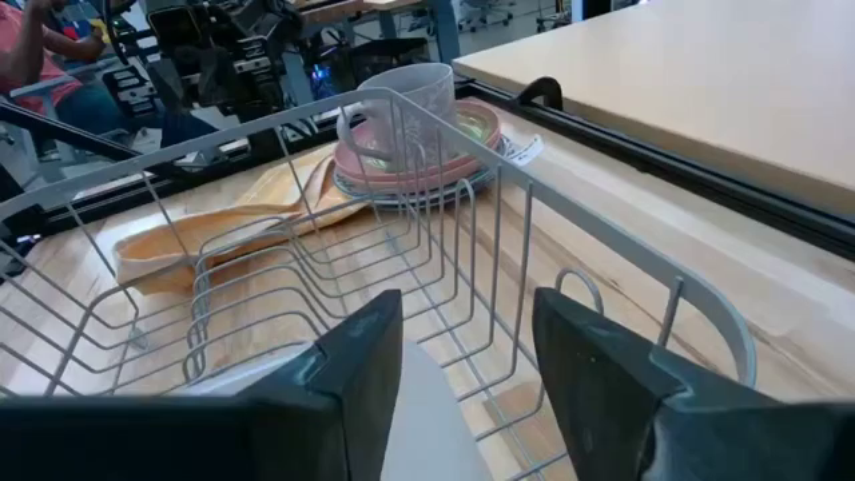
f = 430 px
Only counting the approach direction, the yellow cloth at (150, 251) is forward of the fingertip plane by twenty-seven centimetres.
The side offset from the fingertips to the yellow cloth at (150, 251) works out to twenty-seven centimetres to the left.
